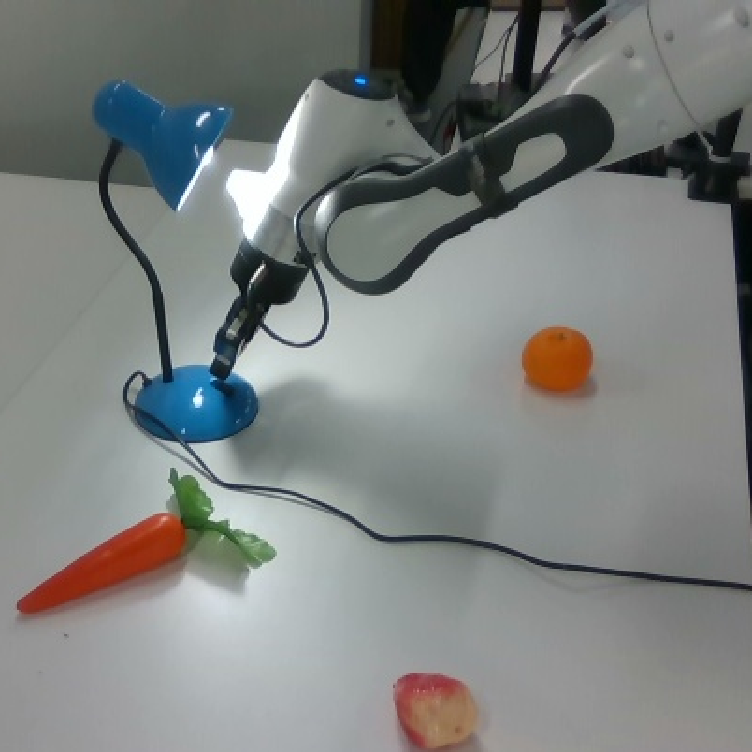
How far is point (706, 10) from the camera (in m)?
0.843
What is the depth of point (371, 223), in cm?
94.7
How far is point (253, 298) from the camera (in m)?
1.135
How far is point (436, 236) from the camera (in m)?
0.943
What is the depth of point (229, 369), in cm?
123.0
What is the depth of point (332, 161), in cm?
102.5
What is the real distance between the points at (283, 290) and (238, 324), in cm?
5.7
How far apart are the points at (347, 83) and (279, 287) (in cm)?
20.9
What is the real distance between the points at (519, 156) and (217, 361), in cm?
42.5
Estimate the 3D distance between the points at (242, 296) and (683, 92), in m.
0.444
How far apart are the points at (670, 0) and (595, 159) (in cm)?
12.7
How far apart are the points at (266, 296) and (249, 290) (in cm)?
1.8
